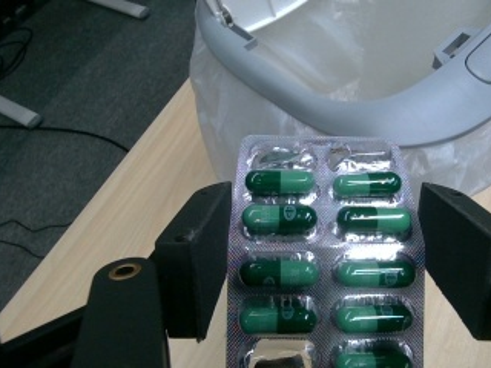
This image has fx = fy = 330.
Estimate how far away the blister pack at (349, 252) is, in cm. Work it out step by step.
True size ≈ 4.8 cm
Opposite edges: (229, 252), (424, 252)
Size in the image = 424 - 229 = 195 px
Distance = focal length · true size / size in the image = 330 · 4.8 / 195 = 8.1 cm
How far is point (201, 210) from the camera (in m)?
0.078
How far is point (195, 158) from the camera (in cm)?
46.3
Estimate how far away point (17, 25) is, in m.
1.823
